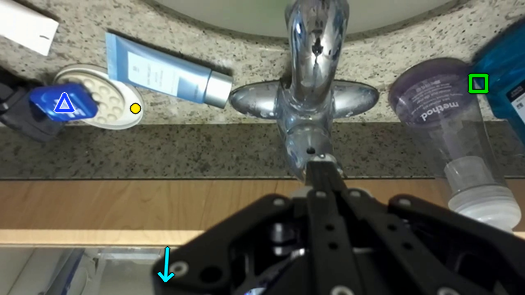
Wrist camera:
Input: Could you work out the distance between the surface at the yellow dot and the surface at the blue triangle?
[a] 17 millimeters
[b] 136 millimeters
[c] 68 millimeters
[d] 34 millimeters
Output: c
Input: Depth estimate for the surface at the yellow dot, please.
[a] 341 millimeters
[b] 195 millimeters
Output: a
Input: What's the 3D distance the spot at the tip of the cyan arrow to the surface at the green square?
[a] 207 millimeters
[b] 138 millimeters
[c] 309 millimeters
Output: c
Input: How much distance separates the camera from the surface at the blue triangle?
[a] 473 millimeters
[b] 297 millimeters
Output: b
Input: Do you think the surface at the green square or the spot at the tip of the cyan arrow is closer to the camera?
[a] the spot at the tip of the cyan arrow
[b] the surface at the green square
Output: a
